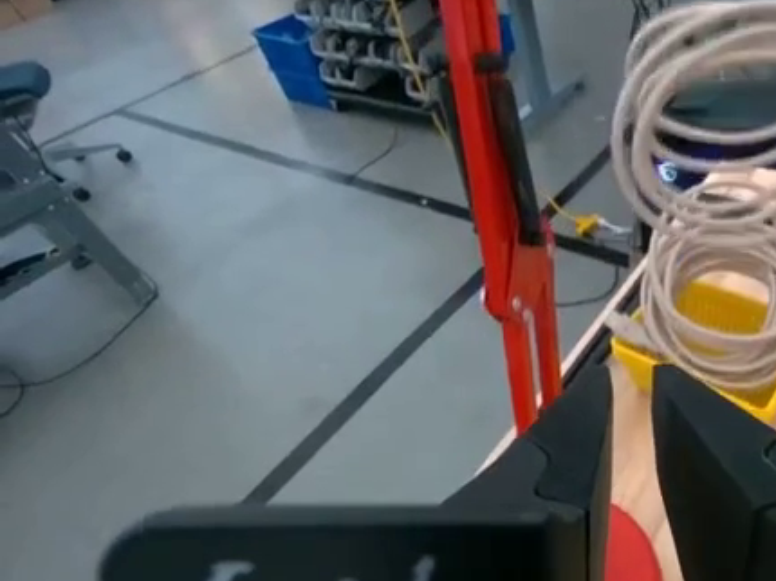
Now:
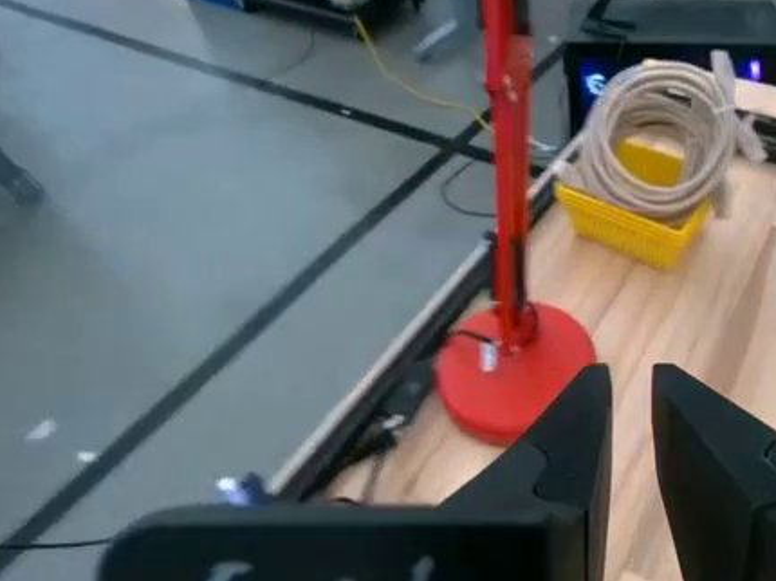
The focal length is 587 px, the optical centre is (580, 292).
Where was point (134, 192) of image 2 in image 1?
[231, 289]
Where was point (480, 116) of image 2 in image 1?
[553, 199]
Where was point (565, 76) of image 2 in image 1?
hidden
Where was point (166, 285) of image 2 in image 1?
[252, 383]
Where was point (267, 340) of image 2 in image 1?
[341, 441]
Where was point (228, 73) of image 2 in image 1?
[321, 170]
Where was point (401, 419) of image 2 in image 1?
out of view
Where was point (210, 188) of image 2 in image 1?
[297, 283]
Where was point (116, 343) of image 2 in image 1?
[203, 444]
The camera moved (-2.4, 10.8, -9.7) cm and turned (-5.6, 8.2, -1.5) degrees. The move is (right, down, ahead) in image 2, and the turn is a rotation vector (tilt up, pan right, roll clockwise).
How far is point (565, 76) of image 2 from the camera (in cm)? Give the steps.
In image 1: hidden, so can't triangulate
Estimated depth ≈ 141.2 cm
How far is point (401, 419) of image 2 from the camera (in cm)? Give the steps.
In image 1: out of view, so can't triangulate
Estimated depth ≈ 50.9 cm
